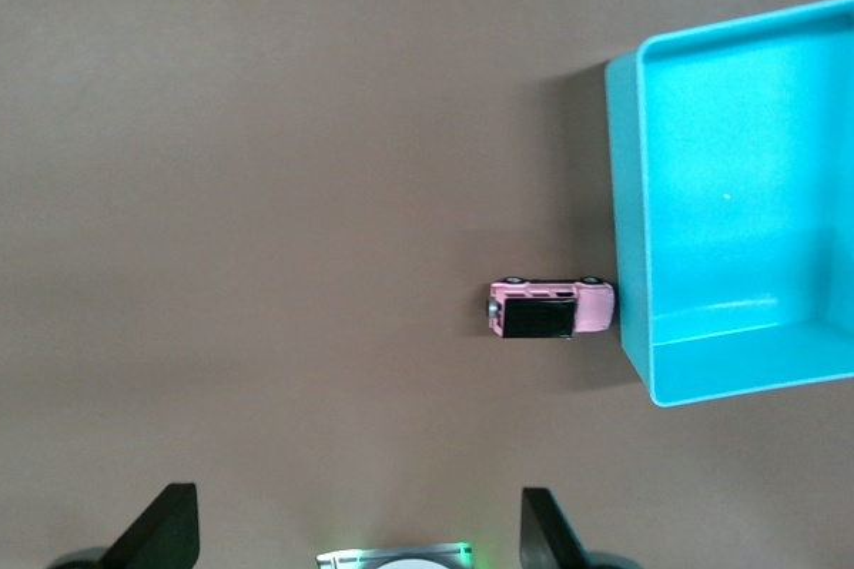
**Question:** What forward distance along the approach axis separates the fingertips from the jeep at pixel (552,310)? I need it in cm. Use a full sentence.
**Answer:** Along where the gripper points, the separation between its tips and the jeep at pixel (552,310) is 38.3 centimetres.

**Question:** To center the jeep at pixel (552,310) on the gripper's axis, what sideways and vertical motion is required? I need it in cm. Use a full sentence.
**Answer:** The in-plane displacement between the gripper axis and the jeep at pixel (552,310) amounts to 16.4 centimetres right and 0.4 centimetres up.

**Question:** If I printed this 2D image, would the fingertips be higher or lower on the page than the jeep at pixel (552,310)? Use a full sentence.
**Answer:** The fingertips are lower in the 2D image.

